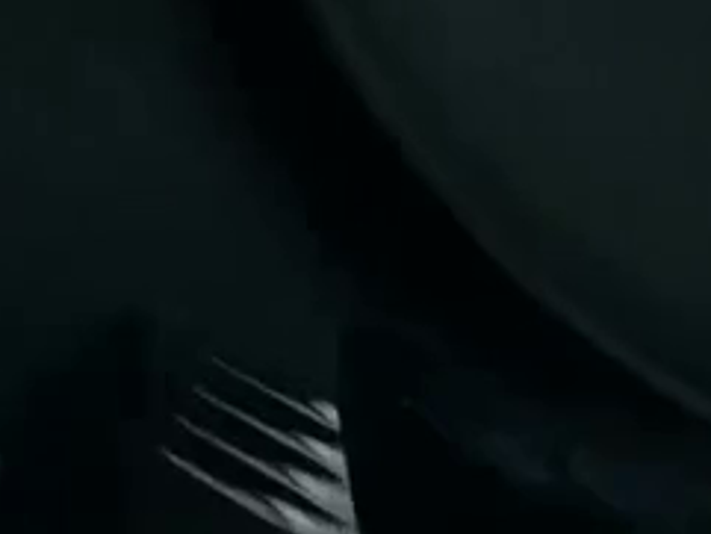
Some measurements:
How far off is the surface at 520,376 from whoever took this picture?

0.181 meters

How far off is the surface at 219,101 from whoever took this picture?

0.168 meters

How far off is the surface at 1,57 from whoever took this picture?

0.156 meters

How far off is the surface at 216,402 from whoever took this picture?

0.164 meters

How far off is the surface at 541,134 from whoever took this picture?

0.169 meters

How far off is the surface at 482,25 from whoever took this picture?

0.171 meters

